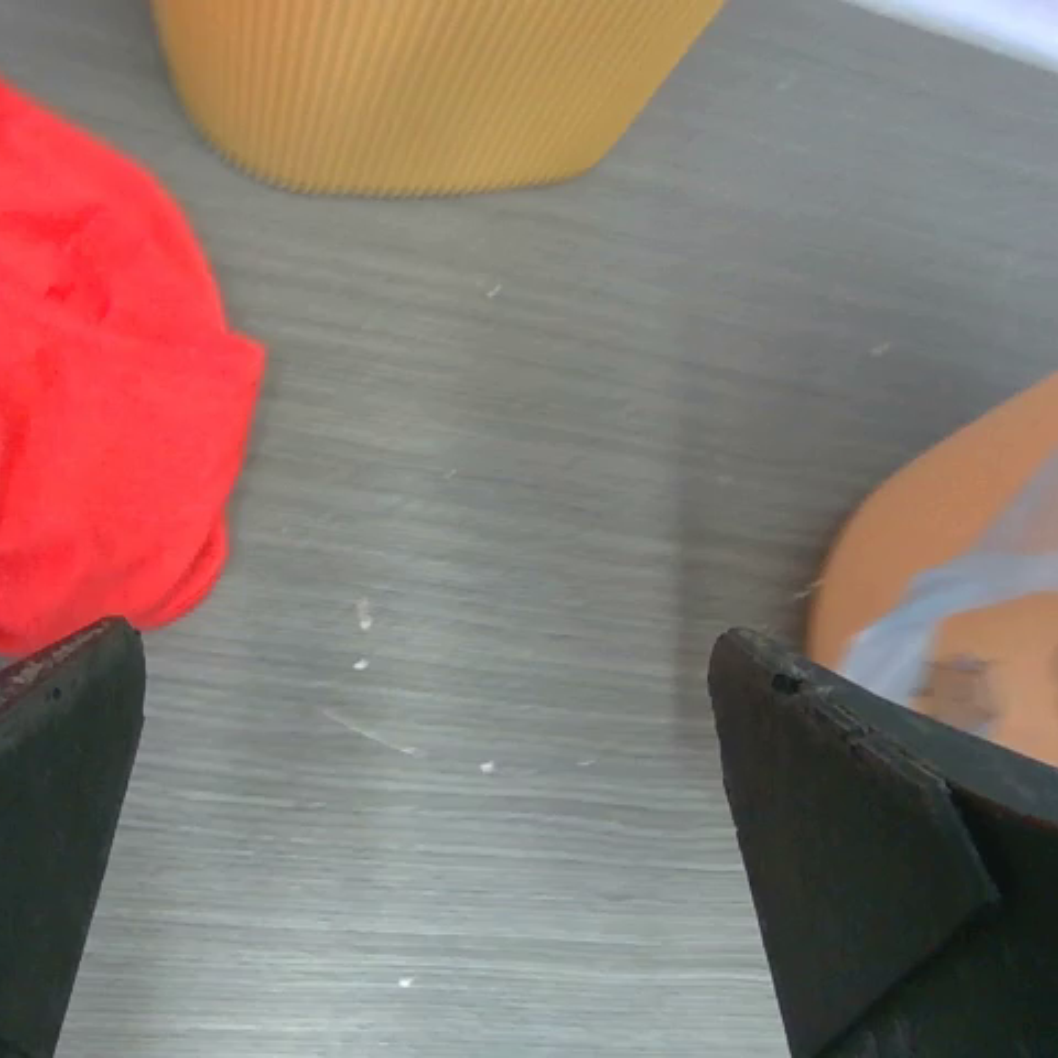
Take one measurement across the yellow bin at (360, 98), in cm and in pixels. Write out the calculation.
Physical size ~ 18.0 cm
Opposite edges: (181, 98), (649, 98)
Size in pixels = 649 - 181 = 468 px
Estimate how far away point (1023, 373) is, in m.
0.451
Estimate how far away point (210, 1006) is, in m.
0.283
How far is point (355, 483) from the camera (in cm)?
34.5
